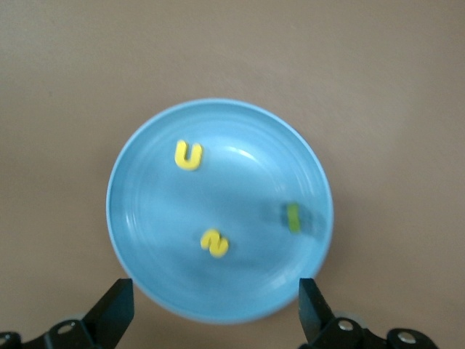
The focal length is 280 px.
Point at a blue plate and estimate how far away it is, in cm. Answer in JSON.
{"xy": [259, 169], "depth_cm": 25.7}
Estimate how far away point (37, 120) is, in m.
0.275
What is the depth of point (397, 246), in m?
0.258
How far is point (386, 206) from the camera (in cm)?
25.4
